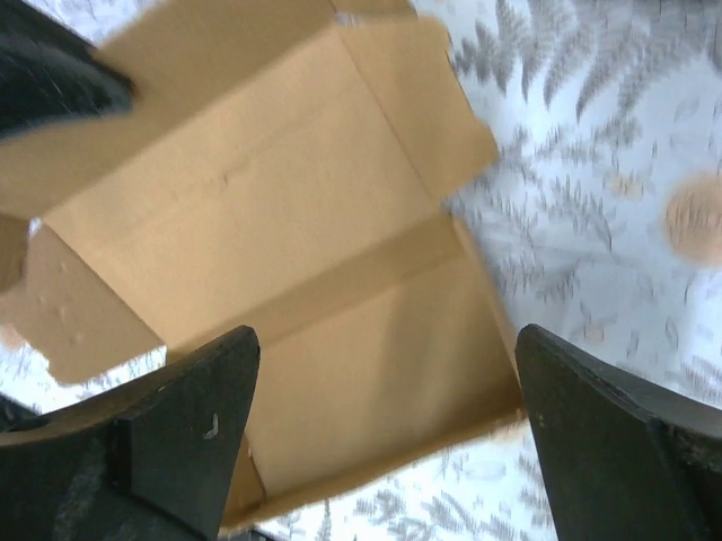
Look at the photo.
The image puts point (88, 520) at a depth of 7 centimetres.
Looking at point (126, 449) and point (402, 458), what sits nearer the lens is point (126, 449).
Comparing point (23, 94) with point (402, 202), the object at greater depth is point (402, 202).
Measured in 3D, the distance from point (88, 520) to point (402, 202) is 18 centimetres.
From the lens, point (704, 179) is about 22 centimetres away.
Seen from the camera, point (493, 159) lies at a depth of 19 centimetres.
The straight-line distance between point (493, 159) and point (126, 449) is 16 centimetres.
